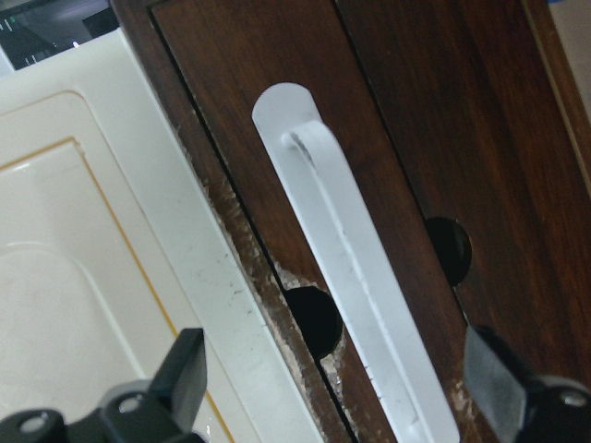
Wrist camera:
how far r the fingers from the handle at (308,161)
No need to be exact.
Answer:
6 cm
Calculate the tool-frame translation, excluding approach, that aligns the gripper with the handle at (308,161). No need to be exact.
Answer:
1 cm left; 6 cm up
